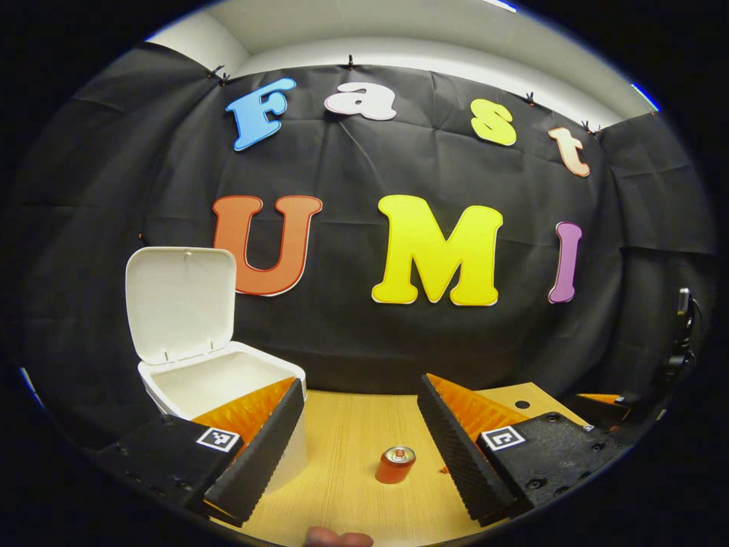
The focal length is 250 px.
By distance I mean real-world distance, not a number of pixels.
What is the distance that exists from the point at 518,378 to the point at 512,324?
254 millimetres

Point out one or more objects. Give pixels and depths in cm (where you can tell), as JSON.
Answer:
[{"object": "light wooden desktop", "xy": [353, 456], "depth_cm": 37.6}, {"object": "garbage bin", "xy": [216, 381], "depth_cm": 32.4}, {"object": "pop can", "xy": [396, 465]}]

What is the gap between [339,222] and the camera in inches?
23.40

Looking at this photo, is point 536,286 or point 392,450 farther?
point 536,286

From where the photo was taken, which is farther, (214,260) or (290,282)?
(290,282)

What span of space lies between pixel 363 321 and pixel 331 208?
13.19 inches

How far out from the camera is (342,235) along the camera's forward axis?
1.945 ft

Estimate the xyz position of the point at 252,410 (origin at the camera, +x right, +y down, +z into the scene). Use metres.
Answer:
(-0.054, 0.074, 0.090)

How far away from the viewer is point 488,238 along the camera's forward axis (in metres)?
0.57

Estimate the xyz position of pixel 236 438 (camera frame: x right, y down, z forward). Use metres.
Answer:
(-0.047, 0.067, 0.059)

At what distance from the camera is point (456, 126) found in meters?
0.59

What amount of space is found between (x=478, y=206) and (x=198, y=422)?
689mm

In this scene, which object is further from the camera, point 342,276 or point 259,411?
point 342,276

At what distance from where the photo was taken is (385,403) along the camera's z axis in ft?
1.96

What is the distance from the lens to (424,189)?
58.9cm

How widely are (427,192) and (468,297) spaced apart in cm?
32.5

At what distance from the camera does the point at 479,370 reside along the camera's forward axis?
60.0cm

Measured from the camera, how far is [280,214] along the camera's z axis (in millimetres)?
598
